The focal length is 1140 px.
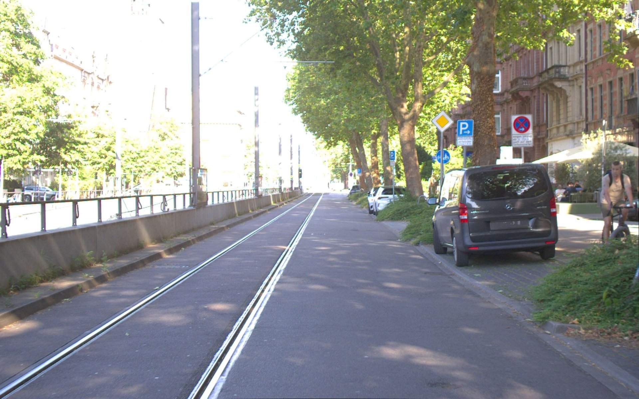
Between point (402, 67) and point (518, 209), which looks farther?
point (402, 67)

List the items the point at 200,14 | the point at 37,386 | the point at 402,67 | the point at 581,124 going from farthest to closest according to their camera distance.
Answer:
the point at 581,124 → the point at 402,67 → the point at 200,14 → the point at 37,386

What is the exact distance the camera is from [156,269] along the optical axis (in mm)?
21223

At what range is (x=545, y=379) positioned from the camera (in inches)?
385

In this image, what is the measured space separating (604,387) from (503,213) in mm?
11508

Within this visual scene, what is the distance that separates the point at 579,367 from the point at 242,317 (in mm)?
5145

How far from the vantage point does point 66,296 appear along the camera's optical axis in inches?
636

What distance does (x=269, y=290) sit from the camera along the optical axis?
18064 millimetres

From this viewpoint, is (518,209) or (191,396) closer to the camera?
(191,396)

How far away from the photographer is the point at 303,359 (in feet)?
35.6

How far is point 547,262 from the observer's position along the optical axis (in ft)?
74.6

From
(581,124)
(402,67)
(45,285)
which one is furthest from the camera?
(581,124)

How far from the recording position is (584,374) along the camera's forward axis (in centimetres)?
1008

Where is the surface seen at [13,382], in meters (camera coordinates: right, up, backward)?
(-2.65, -1.62, -9.94)

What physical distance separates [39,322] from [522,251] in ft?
33.6

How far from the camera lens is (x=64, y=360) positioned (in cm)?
1114

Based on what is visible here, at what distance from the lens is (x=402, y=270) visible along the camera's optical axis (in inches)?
876

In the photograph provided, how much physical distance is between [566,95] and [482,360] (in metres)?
69.1

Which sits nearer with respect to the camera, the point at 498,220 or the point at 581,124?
the point at 498,220

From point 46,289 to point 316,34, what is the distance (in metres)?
36.5

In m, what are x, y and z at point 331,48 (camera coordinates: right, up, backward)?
(0.61, 6.35, -49.65)

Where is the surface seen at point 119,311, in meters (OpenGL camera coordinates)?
(-2.66, -1.55, -15.39)

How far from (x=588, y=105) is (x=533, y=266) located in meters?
52.0
